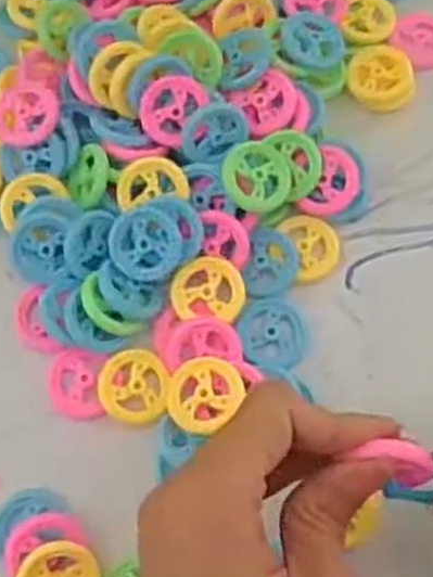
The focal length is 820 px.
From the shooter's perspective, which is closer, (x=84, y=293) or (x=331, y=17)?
(x=84, y=293)

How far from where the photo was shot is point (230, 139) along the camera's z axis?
342mm

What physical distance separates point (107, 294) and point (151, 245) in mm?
26

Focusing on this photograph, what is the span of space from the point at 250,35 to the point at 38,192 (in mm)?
117

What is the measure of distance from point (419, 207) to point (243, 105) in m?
0.09

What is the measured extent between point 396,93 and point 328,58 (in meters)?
0.04

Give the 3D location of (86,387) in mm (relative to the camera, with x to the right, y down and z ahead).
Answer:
(-52, 39, 329)

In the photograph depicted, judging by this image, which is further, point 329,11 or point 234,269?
point 329,11

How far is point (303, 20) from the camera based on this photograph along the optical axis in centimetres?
36.7

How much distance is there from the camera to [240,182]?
0.33m

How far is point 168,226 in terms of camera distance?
0.33m

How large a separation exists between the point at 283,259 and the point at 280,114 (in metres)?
0.06

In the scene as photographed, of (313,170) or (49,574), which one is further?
(313,170)

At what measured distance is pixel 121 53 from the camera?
1.113 feet

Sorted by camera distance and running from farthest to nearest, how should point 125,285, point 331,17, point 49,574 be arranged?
point 331,17 → point 125,285 → point 49,574

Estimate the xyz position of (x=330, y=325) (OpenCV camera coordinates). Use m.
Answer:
(0.047, 0.015, 0.344)

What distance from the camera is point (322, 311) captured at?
34.6 cm

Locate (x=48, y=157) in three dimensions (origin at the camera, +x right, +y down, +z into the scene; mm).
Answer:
(-73, -57, 352)

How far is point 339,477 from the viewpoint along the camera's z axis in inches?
9.85

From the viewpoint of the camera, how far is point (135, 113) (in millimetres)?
343

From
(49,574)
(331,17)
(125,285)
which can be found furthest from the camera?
(331,17)

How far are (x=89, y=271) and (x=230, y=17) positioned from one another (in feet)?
0.44

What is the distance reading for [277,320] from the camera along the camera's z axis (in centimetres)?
34.1
